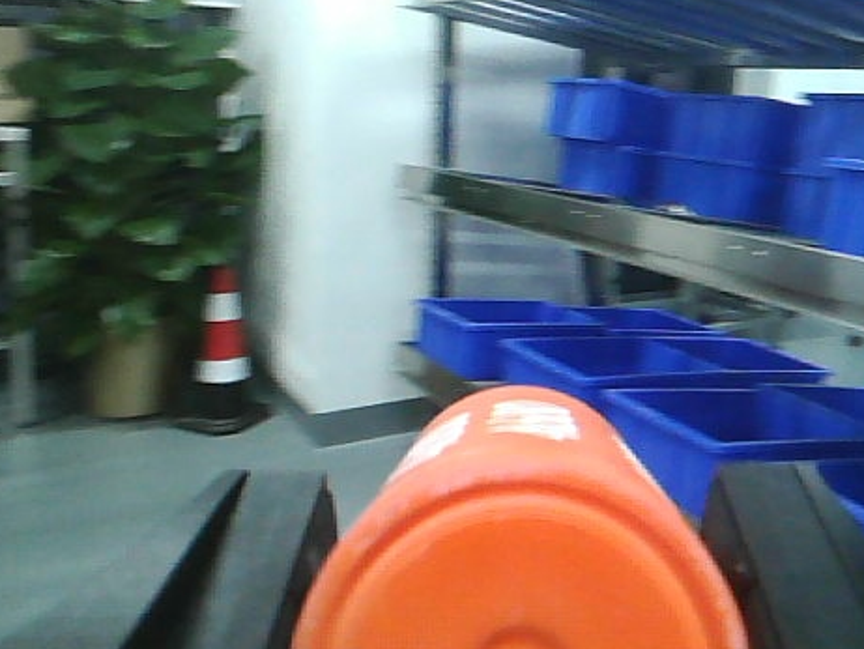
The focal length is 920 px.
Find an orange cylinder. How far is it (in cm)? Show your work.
Pixel: (526, 595)
Opposite edges: (322, 569), (719, 569)
Span in pixels = 719 − 322 = 397 px
Actual span ≈ 3.6 cm
Depth = focal length × actual span ÷ span in pixels = 920 × 3.6 ÷ 397 = 8.3 cm
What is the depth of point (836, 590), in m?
0.084
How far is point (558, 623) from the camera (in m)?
0.082
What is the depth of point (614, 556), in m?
0.083
